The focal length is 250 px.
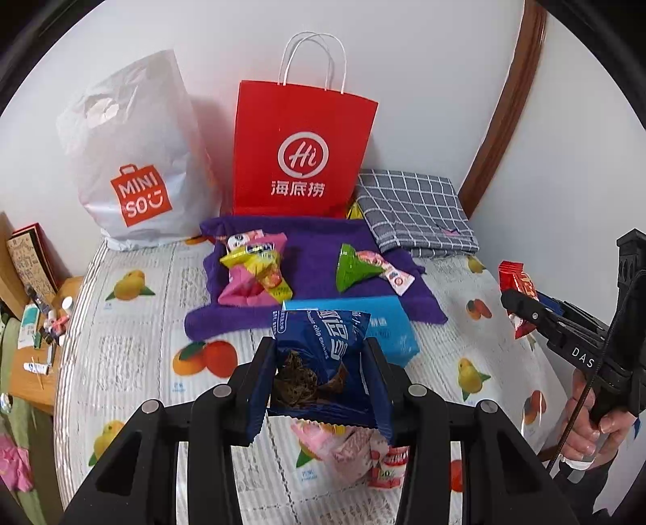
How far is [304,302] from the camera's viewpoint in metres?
0.286

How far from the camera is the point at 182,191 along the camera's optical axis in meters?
0.319

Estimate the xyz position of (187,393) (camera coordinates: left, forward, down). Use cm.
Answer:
(14.7, 23.1, 12.8)

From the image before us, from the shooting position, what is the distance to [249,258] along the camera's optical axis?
309mm

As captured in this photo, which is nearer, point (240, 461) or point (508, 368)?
point (240, 461)

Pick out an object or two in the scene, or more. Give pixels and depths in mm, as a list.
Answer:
- small pink-white sachet (394, 273): 398 mm
- folded grey check cloth (416, 210): 536 mm
- red paper bag (303, 154): 367 mm
- blue cookie packet (323, 347): 106 mm
- purple towel (311, 246): 446 mm
- blue tissue pack (388, 327): 281 mm

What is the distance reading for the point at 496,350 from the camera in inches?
14.06

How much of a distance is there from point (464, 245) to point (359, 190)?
0.949 feet

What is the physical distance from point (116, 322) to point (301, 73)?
1.680 feet

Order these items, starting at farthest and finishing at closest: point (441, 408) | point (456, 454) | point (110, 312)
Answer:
point (110, 312) → point (456, 454) → point (441, 408)

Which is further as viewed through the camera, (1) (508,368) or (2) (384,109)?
(2) (384,109)

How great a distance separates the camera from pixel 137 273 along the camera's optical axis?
1.064 feet

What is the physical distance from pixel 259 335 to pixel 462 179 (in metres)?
0.737

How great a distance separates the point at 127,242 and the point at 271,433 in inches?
15.31

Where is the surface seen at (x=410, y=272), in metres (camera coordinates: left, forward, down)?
(-0.162, 0.415, -0.013)

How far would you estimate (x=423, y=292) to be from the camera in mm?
375

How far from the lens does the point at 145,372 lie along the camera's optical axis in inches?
9.08

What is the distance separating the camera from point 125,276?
31.1 centimetres
